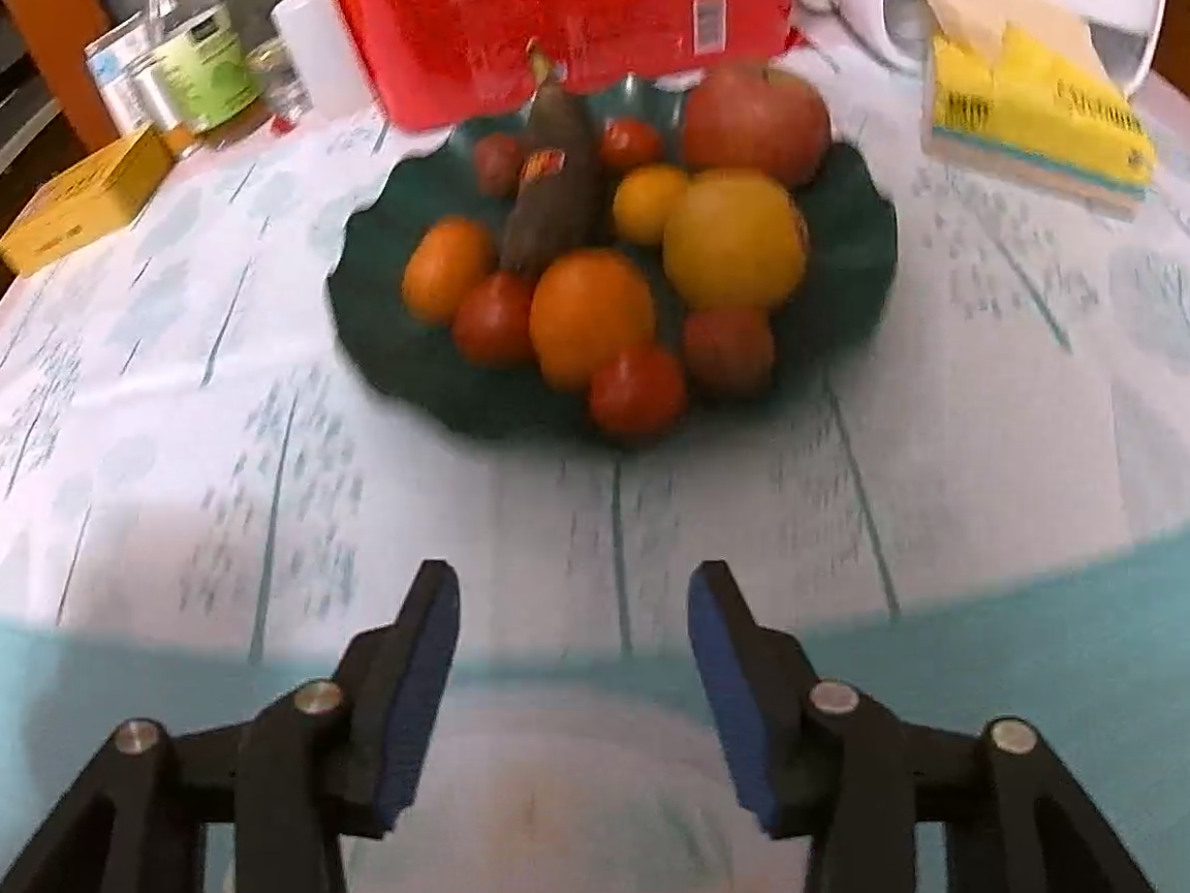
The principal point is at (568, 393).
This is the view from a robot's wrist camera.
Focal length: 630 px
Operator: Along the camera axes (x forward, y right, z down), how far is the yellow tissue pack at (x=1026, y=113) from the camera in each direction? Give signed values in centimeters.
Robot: (23.2, 23.1, -15.2)
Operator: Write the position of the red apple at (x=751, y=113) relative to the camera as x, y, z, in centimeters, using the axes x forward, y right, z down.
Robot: (23.1, 7.4, -12.3)
